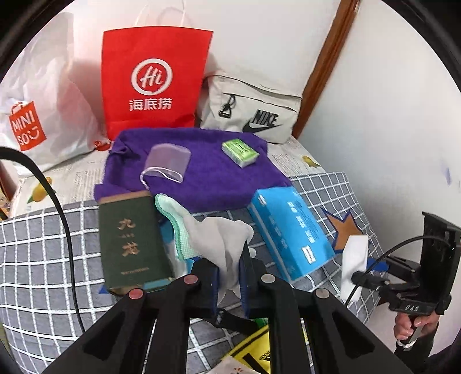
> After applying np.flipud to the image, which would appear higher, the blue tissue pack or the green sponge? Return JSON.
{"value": "the blue tissue pack"}
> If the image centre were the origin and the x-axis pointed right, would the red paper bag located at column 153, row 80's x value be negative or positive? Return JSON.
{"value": "negative"}
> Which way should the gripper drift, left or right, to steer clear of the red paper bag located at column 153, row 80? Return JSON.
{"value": "right"}
